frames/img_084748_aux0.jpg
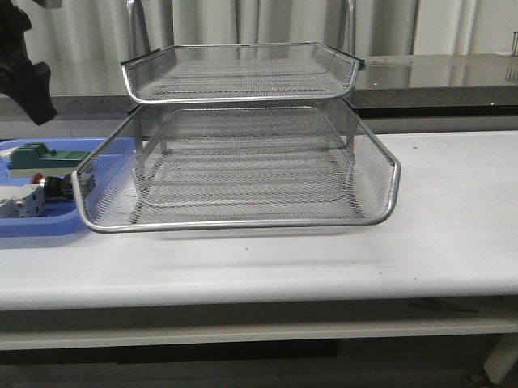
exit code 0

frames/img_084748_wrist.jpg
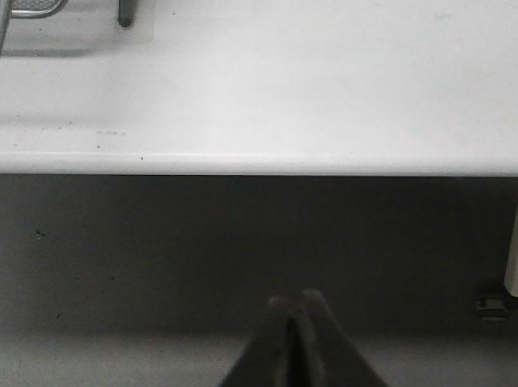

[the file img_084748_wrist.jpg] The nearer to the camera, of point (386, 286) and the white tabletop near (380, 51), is the white tabletop near (380, 51).
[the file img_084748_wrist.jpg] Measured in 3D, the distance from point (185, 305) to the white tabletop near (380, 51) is 84.9 centimetres.
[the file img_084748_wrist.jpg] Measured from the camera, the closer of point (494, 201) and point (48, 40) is point (48, 40).
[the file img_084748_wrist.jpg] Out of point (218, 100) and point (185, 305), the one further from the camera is point (185, 305).
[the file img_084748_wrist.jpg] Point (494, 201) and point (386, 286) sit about 30.5 centimetres from each other.
